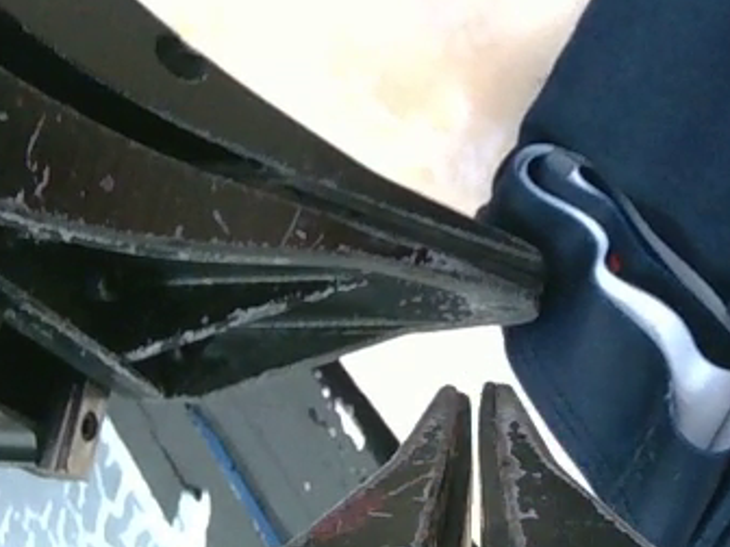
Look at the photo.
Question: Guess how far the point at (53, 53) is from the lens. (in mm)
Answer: 144 millimetres

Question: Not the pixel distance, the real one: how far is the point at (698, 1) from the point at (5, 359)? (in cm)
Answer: 14.1 centimetres

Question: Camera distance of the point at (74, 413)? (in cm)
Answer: 19.0 centimetres

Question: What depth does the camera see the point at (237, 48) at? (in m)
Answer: 0.296 metres

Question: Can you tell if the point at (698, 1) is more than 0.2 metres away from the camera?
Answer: no

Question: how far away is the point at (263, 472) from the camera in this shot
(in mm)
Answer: 313 millimetres

